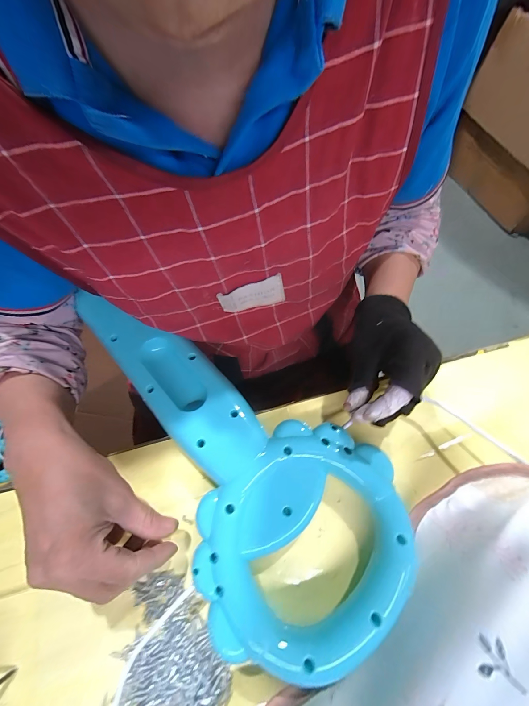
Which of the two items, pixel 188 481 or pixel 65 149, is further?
pixel 188 481

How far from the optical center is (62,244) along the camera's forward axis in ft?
0.638

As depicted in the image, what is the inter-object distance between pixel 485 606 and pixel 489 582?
0.62 inches

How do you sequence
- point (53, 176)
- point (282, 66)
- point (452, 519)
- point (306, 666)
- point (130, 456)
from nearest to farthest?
point (282, 66), point (53, 176), point (306, 666), point (452, 519), point (130, 456)

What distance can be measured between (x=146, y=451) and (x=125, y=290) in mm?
162

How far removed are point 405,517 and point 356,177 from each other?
10.99 inches

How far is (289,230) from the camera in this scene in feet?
0.738

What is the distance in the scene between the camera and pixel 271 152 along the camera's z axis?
17.3 cm

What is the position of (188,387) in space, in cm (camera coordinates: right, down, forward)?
(-7.7, 3.5, 27.7)

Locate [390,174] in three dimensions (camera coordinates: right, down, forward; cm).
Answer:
(10.0, -14.1, 21.7)

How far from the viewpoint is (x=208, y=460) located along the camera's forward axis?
0.818ft

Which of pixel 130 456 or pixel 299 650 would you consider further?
pixel 130 456

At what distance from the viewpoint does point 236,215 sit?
19.8 centimetres

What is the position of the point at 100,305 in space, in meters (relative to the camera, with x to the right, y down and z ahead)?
(-0.181, -0.053, 0.304)

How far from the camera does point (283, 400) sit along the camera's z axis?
0.422m

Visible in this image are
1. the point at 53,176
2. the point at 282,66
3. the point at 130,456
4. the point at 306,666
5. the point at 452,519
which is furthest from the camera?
the point at 130,456

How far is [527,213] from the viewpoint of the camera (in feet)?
3.810

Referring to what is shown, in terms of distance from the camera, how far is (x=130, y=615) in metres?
0.232

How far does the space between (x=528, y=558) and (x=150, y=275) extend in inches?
13.79

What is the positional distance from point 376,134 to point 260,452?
0.865 ft

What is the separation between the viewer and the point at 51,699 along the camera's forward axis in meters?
0.214

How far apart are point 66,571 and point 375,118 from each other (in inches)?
13.93

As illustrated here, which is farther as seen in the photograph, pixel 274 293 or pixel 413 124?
pixel 274 293
